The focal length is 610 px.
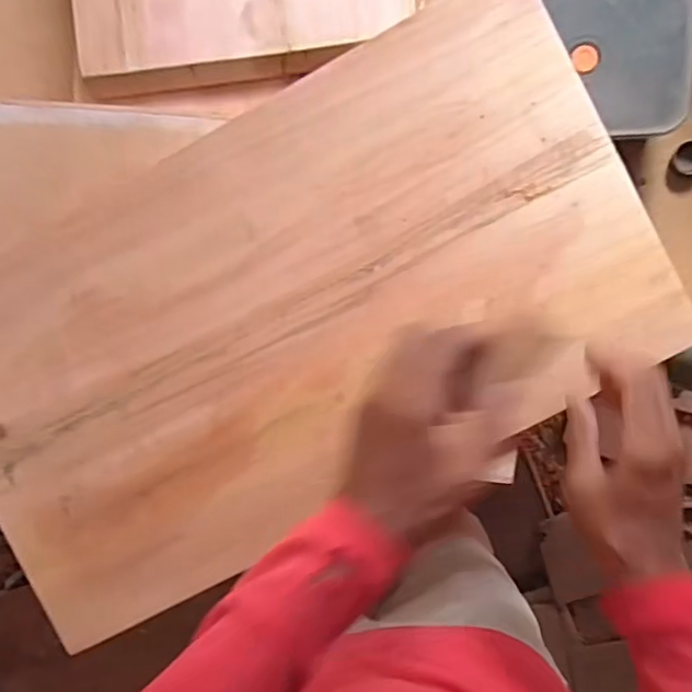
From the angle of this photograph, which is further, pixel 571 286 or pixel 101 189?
pixel 101 189

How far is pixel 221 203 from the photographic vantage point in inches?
21.54

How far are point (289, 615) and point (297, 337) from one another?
0.265m

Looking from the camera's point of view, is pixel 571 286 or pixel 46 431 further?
pixel 46 431

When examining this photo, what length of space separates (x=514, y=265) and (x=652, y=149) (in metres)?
0.218

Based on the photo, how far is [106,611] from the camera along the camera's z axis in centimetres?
54.1

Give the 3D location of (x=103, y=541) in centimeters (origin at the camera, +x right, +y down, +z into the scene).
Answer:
(-21.9, 17.8, 54.4)

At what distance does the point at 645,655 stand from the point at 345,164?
0.427 metres

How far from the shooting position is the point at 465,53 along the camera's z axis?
1.712 feet

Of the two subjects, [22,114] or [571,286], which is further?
[22,114]

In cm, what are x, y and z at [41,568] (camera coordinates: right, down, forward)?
(-27.6, 20.3, 54.4)

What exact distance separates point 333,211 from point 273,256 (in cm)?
6.4

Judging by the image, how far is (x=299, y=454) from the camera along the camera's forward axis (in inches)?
20.79

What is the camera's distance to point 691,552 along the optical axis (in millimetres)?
1280

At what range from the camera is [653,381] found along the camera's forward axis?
0.403 metres

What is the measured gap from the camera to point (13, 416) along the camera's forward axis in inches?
22.04

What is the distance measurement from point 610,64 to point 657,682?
51.0 centimetres

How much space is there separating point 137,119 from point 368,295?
0.257m

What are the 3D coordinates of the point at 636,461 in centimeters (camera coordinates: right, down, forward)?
(18.1, 7.3, 36.9)

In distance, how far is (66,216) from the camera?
562mm

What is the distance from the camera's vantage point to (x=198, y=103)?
58.6 centimetres
